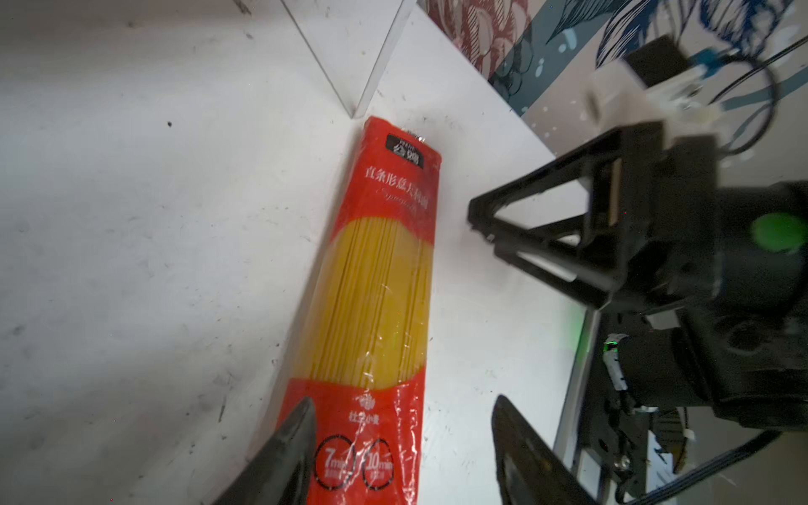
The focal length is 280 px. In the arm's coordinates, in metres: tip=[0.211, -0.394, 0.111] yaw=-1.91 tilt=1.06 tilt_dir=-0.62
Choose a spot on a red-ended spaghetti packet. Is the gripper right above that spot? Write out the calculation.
Red-ended spaghetti packet: at (360, 367)
Going straight down, the gripper lands at: (341, 416)
Error right in the picture ≈ 0.009 m
Error up in the picture ≈ 0.023 m
Picture right, in the arm's axes = (cos(yaw), sin(yaw)) = (cos(-1.91), sin(-1.91)) = (-0.333, -0.943)
Picture up, in the arm's axes = (-sin(yaw), cos(yaw)) = (0.943, -0.333)
Move = error right × picture right + error up × picture up = 0.009 × (-0.333, -0.943) + 0.023 × (0.943, -0.333) = (0.019, -0.016) m
Target = tip + move = (0.211, -0.394) + (0.019, -0.016) = (0.230, -0.410) m
Distance to move = √(0.019² + (-0.016)²) = 0.025 m
Lined up (within 0.02 m)? 0.025 ≥ 0.02, so no
